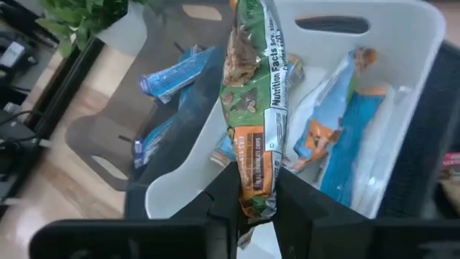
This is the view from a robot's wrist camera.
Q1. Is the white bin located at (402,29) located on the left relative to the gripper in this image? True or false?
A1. False

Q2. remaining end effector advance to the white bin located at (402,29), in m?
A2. 0.067 metres

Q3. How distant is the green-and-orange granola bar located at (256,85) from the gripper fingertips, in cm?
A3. 4.1 centimetres

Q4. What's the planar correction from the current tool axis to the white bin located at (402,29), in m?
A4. 0.100 metres to the right and 0.065 metres up

